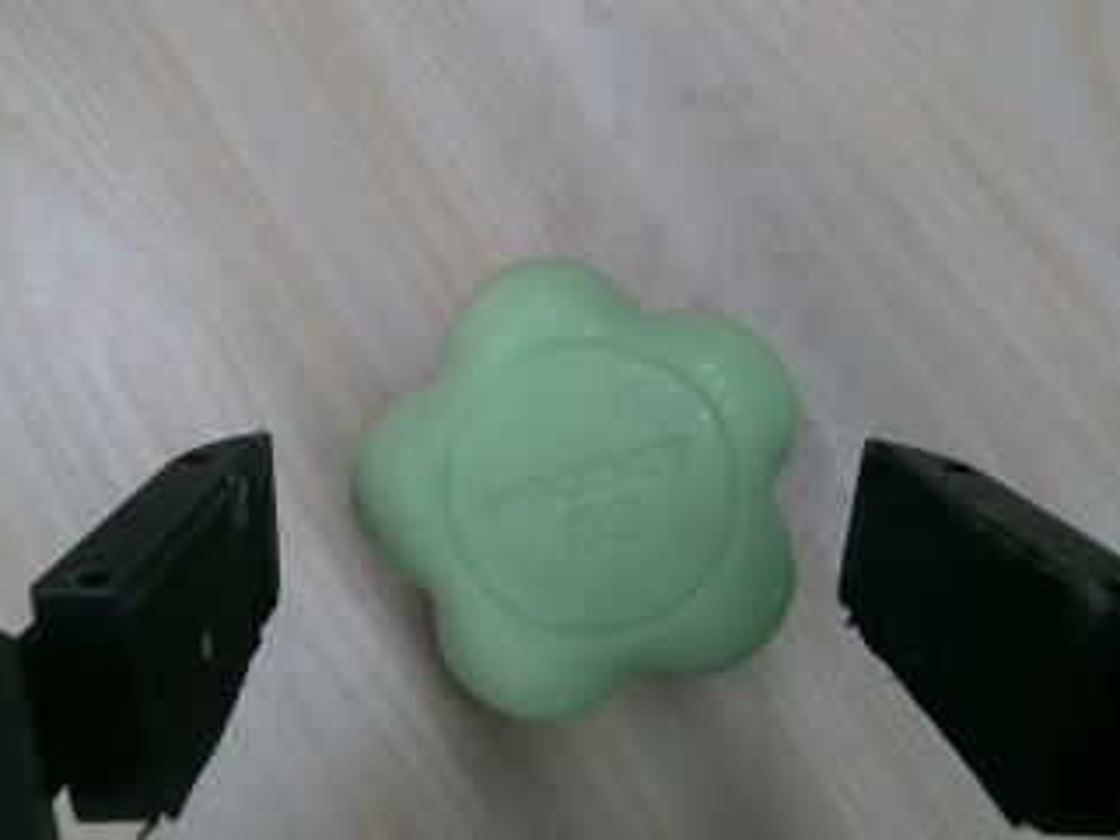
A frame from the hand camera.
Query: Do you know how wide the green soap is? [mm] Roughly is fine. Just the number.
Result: 56
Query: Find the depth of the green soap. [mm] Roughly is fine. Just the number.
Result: 100
